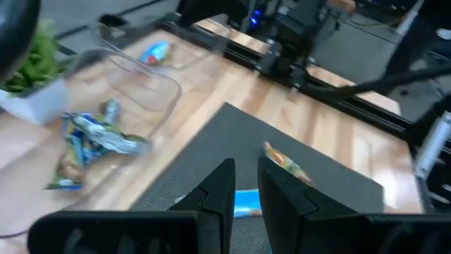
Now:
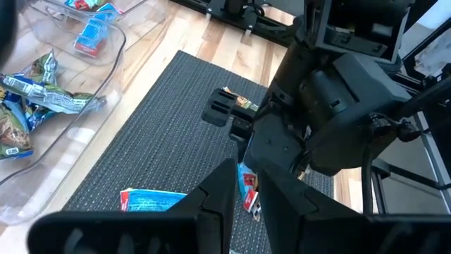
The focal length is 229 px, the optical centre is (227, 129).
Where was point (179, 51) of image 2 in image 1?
[225, 103]
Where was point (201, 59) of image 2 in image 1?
[246, 112]
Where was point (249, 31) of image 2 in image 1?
[295, 89]
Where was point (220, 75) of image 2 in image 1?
[263, 130]
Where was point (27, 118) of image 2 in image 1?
[84, 154]
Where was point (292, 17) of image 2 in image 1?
[342, 79]
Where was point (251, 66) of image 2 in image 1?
[294, 124]
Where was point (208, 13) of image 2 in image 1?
[256, 70]
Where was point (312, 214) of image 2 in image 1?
on the gripper
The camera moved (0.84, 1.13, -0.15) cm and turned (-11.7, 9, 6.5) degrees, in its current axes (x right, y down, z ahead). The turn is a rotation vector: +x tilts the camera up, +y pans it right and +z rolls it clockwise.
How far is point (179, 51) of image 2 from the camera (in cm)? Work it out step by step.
Match in image 1: (225, 103)
Lens distortion: small
Corrected for the turn = (225, 103) rotated by (11.7, -9, -6.5) degrees = (182, 56)
Shift in y = 56 - 51 = 5 px, too small to triangulate
Depth ~ 47.3 cm
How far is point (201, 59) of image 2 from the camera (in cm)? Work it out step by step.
Match in image 1: (246, 112)
Lens distortion: small
Corrected for the turn = (246, 112) rotated by (11.7, -9, -6.5) degrees = (205, 64)
Shift in y = 64 - 59 = 5 px, too small to triangulate
Depth ~ 48.1 cm
